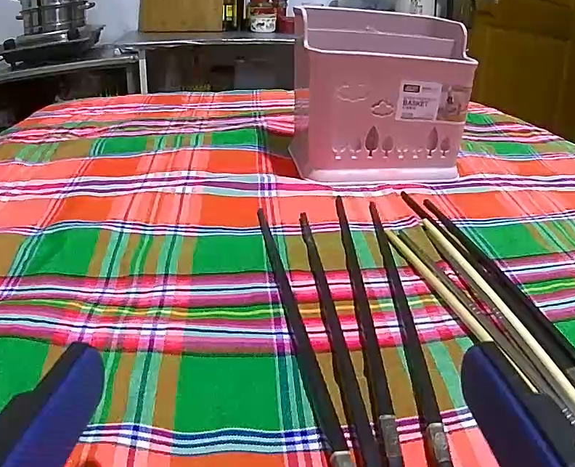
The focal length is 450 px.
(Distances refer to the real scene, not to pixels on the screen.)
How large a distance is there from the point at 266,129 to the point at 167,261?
0.771ft

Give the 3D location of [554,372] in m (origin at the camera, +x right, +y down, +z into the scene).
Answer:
(0.128, 0.067, 0.179)

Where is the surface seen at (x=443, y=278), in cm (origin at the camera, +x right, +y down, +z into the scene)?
(9.0, 2.6, 24.7)

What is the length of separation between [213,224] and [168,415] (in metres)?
0.156

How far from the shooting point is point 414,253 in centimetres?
27.1

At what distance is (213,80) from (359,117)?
4.631ft

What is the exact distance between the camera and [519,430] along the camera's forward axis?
7.7 centimetres

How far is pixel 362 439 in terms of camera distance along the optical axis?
0.155 metres

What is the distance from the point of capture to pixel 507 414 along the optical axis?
0.084 meters

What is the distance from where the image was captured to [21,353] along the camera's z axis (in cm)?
18.2

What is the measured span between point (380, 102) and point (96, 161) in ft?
0.848

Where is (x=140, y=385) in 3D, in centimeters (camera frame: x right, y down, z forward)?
(-6.3, 6.6, 17.8)

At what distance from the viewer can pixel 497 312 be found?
0.219 m

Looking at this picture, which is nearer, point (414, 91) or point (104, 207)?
point (104, 207)

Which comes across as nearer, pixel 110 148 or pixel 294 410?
pixel 294 410

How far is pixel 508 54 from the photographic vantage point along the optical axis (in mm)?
1561

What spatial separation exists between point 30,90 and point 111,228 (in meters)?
1.328

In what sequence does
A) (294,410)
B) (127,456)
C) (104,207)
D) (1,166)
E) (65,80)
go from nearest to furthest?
1. (127,456)
2. (294,410)
3. (104,207)
4. (1,166)
5. (65,80)

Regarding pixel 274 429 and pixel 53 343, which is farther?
pixel 53 343

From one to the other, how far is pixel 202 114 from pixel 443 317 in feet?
1.338

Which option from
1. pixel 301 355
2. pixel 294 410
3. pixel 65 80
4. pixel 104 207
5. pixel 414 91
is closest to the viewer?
pixel 294 410

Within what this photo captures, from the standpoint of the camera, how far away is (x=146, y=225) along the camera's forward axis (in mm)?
291

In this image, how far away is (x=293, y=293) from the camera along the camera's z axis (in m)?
0.240
